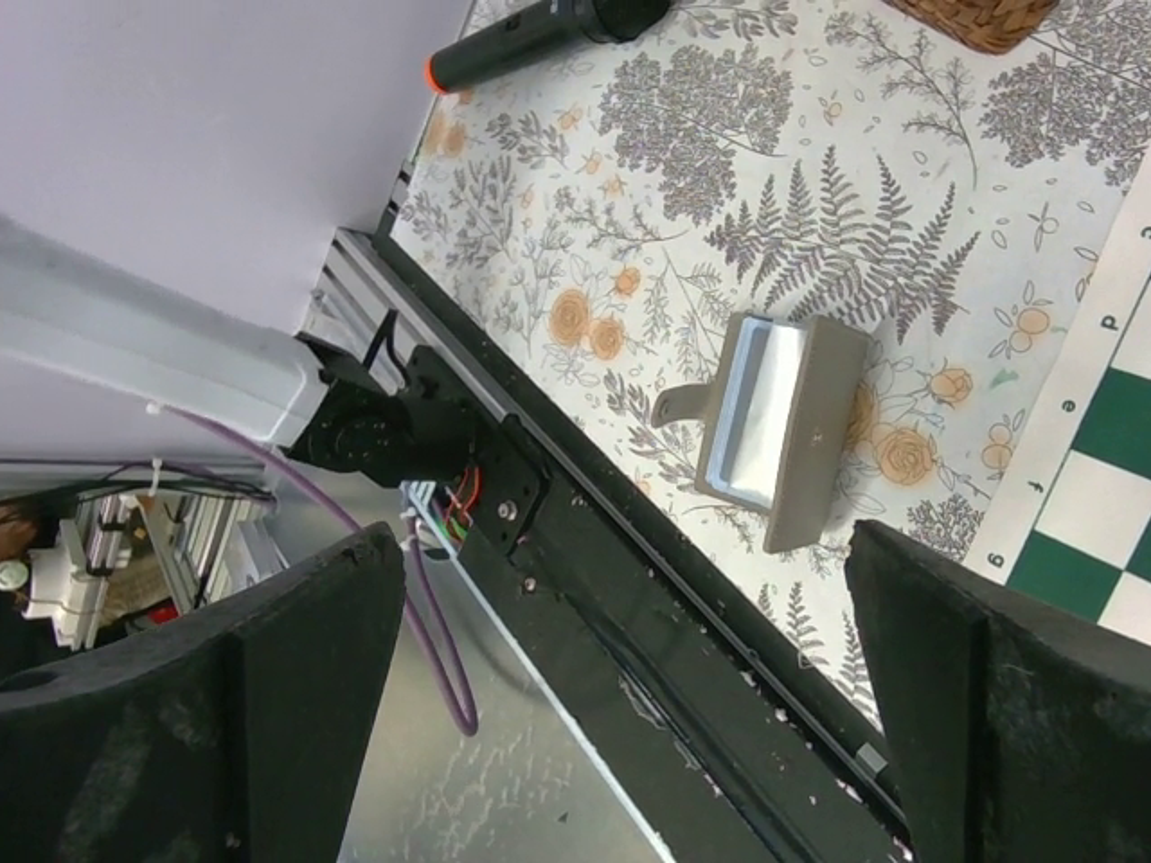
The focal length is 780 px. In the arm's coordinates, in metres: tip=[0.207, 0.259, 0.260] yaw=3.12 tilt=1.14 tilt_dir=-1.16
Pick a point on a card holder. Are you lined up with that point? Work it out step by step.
Card holder: at (777, 423)
Where the gripper would land if lowered vertically: (1029, 522)
Error right in the picture ≈ -0.105 m
Error up in the picture ≈ 0.049 m
Picture right, in the arm's axes = (cos(yaw), sin(yaw)) = (cos(3.12), sin(3.12)) = (-1.000, 0.022)
Picture up, in the arm's axes = (-sin(yaw), cos(yaw)) = (-0.022, -1.000)
Move = error right × picture right + error up × picture up = -0.105 × (-1.000, 0.022) + 0.049 × (-0.022, -1.000) = (0.104, -0.051) m
Target = tip + move = (0.207, 0.259) + (0.104, -0.051) = (0.311, 0.208) m
Distance to move = √(0.104² + (-0.051)²) = 0.116 m
Lined up (within 0.02 m)? 0.116 ≥ 0.02, so no
